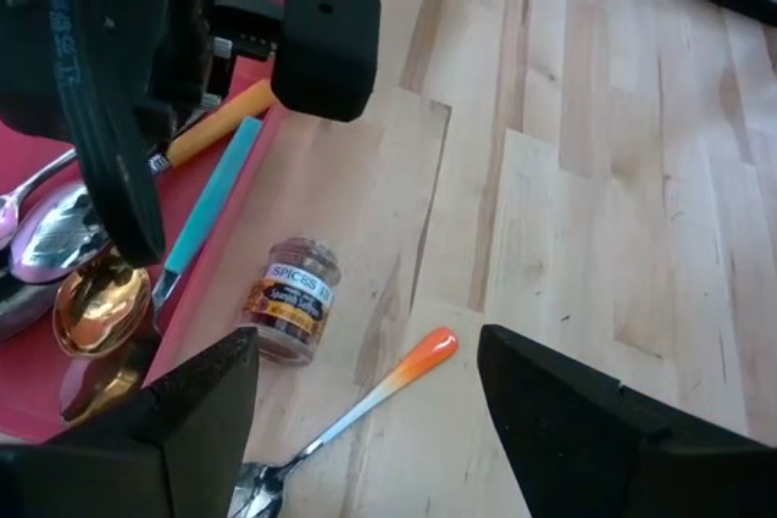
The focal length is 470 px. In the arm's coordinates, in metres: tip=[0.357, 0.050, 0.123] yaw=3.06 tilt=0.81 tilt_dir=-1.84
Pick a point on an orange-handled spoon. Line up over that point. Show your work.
Orange-handled spoon: pixel (359, 410)
Spot straight below the gripper: (296, 419)
Offset right in the image ≈ 0.032 m
Offset up in the image ≈ 0.005 m
Image right, in the arm's axes = (cos(yaw), sin(yaw)) = (cos(3.06), sin(3.06)) = (-0.997, 0.082)
Image up, in the arm's axes = (-sin(yaw), cos(yaw)) = (-0.082, -0.997)
Move = offset right × image right + offset up × image up = 0.032 × (-0.997, 0.082) + 0.005 × (-0.082, -0.997) = (-0.032, -0.002) m
New position = tip + move = (0.357, 0.050) + (-0.032, -0.002) = (0.325, 0.048) m
Length of the move = √((-0.032)² + (-0.002)²) = 0.032 m
Already lined up (within 0.02 m)? 0.032 ≥ 0.02, so no
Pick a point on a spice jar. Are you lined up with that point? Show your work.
Spice jar: pixel (292, 300)
Spot straight below the gripper: (296, 419)
Offset right in the image ≈ -0.008 m
Offset up in the image ≈ 0.048 m
Image right, in the arm's axes = (cos(yaw), sin(yaw)) = (cos(3.06), sin(3.06)) = (-0.997, 0.082)
Image up, in the arm's axes = (-sin(yaw), cos(yaw)) = (-0.082, -0.997)
Move = offset right × image right + offset up × image up = -0.008 × (-0.997, 0.082) + 0.048 × (-0.082, -0.997) = (0.004, -0.049) m
New position = tip + move = (0.357, 0.050) + (0.004, -0.049) = (0.361, 0.001) m
Length of the move = √(0.004² + (-0.049)²) = 0.049 m
Lined up (within 0.02 m)? 0.049 ≥ 0.02, so no
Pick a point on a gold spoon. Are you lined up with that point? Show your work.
Gold spoon: pixel (100, 305)
Spot straight below the gripper: (296, 419)
Offset right in the image ≈ -0.093 m
Offset up in the image ≈ 0.044 m
Image right, in the arm's axes = (cos(yaw), sin(yaw)) = (cos(3.06), sin(3.06)) = (-0.997, 0.082)
Image up, in the arm's axes = (-sin(yaw), cos(yaw)) = (-0.082, -0.997)
Move = offset right × image right + offset up × image up = -0.093 × (-0.997, 0.082) + 0.044 × (-0.082, -0.997) = (0.089, -0.051) m
New position = tip + move = (0.357, 0.050) + (0.089, -0.051) = (0.446, -0.001) m
Length of the move = √(0.089² + (-0.051)²) = 0.103 m
Lined up (within 0.02 m)? 0.103 ≥ 0.02, so no
